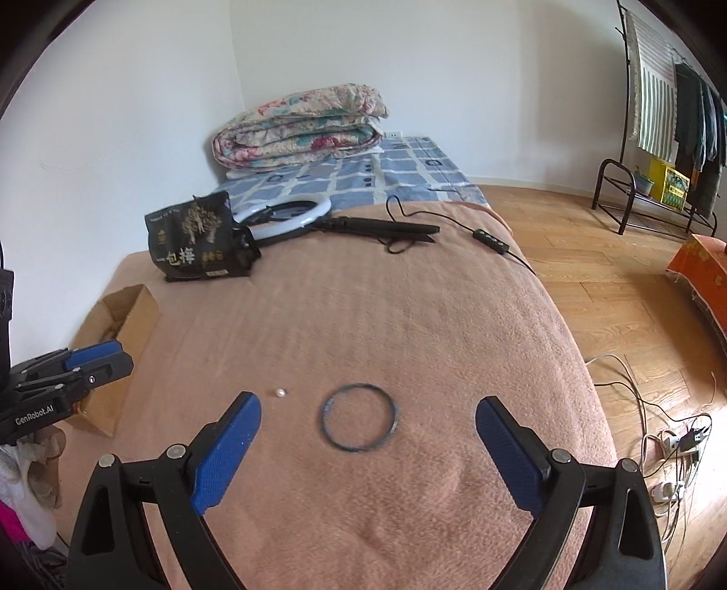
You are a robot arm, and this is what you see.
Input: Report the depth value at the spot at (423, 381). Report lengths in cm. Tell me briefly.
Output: Along the camera's viewing axis, the spot at (423, 381) is 27.1 cm out.
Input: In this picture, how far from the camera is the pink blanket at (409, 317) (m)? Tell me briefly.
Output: The pink blanket at (409, 317) appears at a camera distance of 0.334 m.
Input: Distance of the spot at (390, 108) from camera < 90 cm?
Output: No.
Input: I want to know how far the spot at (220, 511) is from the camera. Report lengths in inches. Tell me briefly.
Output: The camera sees the spot at (220, 511) at a depth of 7.3 in.
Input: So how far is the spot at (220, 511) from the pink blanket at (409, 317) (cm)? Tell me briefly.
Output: The spot at (220, 511) and the pink blanket at (409, 317) are 29.9 cm apart.
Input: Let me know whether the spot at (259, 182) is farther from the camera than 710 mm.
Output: Yes.
